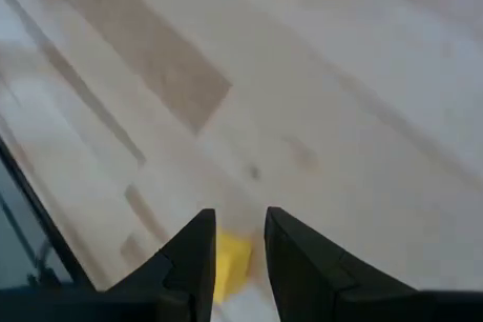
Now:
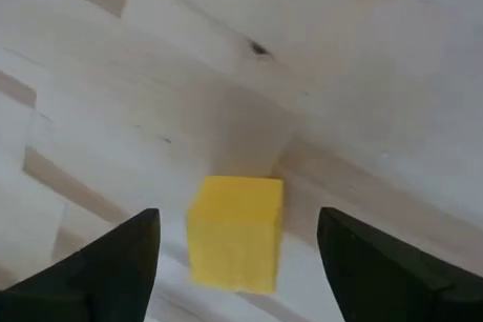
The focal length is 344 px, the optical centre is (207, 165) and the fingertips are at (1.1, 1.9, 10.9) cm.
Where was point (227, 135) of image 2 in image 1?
[230, 212]
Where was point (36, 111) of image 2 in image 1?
[143, 168]
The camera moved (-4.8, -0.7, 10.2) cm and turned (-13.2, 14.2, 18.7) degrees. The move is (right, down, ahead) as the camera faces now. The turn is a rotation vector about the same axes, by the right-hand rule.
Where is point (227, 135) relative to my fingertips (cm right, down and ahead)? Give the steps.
In image 1: (230, 212)
Lens distortion: small
Without the rotation = (230, 212) rotated by (13.2, -14.2, -18.7) degrees = (146, 138)
Parallax in x = 146 − 227 = -81 px
Pixels from centre = 146 − 207 = -61 px
Depth = (focal length × move right − pixels from centre × move ahead) / parallax = (344 × (-4.8) − (-61) × 10.2) / (-81) = (-1651.2 − (-622.2)) / (-81) = -1029 / (-81) = 12.7 cm
Right of the camera = (x − centre x) × depth / focal length = (227 − 207) × 12.7 / 344 = 0.7 cm
Down from the camera = (y − centre y) × depth / focal length = (135 − 165) × 12.7 / 344 = -1.1 cm
From the fingertips = (right, down, depth) − fingertips = (0.7, -1.1, 12.7) − (1.1, 1.9, 10.9) = (-0.4, -3.0, 1.8) cm
Would the fingertips close on that exact spot? no
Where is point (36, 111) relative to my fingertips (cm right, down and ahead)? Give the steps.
In image 1: (143, 168)
Lens distortion: small, but the parallax is too slight for a reliable depth
Depth by eye ≈ 14.5 cm
Right of the camera = (x − centre x) × depth / focal length = (36 − 207) × 14.5 / 344 = -7.2 cm
Down from the camera = (y − centre y) × depth / focal length = (111 − 165) × 14.5 / 344 = -2.3 cm
From the fingertips = (right, down, depth) − fingertips = (-7.2, -2.3, 14.5) − (1.1, 1.9, 10.9) = (-8.3, -4.2, 3.6) cm
Would the fingertips close on that exact spot? no
